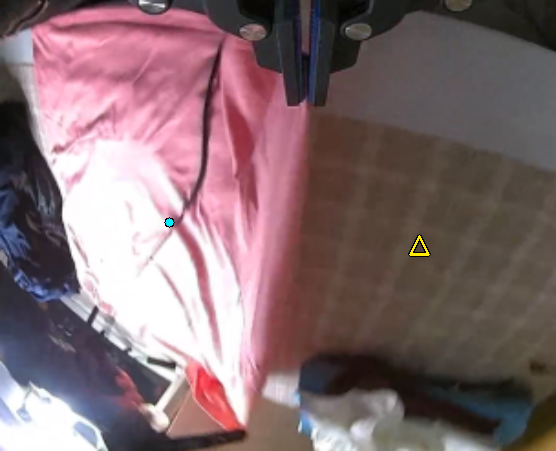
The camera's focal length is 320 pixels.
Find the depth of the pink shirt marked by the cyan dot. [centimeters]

36.6 cm.

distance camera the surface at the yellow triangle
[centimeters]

25.7 cm.

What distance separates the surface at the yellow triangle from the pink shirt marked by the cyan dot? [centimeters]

27.1 cm.

